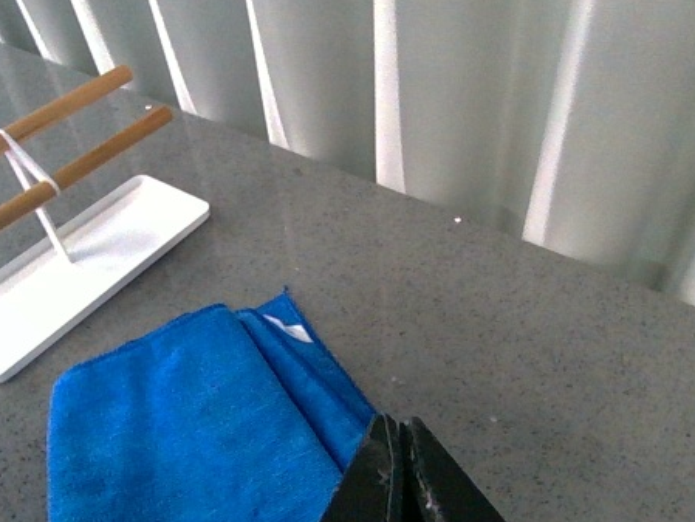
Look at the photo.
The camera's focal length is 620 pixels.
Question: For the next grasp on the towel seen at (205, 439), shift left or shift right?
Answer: left

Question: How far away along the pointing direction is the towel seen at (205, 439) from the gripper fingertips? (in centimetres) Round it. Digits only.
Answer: 24

